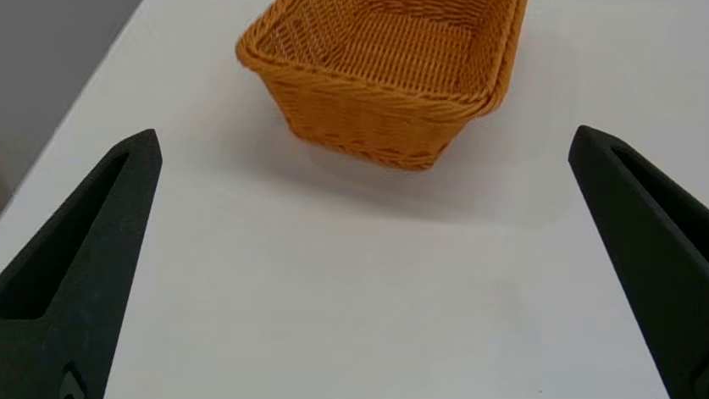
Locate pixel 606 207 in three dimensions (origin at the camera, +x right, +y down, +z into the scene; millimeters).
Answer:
(50, 1, 112)

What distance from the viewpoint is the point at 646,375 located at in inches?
12.92

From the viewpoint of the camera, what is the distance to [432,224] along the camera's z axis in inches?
15.65

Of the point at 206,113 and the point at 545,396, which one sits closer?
the point at 545,396

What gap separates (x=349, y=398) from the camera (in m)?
0.305

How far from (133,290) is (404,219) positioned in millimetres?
189

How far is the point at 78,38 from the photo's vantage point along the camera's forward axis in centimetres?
75.6

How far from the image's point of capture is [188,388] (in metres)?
0.302

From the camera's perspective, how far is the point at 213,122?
18.06 inches

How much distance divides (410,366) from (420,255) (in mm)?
83

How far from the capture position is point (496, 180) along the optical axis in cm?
43.4

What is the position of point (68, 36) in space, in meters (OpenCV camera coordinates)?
(-0.411, -0.234, 0.752)

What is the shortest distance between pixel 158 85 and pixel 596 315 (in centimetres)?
39.9

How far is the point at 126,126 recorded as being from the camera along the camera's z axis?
1.469 feet

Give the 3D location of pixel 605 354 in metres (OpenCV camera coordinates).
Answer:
(0.149, 0.092, 0.336)

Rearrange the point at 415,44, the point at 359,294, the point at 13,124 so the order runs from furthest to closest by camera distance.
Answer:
the point at 13,124
the point at 415,44
the point at 359,294

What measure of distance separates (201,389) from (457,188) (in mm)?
233

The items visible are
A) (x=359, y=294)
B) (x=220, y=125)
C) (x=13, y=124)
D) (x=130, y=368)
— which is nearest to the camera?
(x=130, y=368)

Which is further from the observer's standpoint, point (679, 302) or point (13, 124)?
point (13, 124)

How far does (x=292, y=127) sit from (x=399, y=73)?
13.9cm

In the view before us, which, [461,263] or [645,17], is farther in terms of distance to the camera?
[645,17]

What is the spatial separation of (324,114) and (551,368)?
223 millimetres

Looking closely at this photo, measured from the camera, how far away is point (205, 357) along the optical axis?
1.033 feet
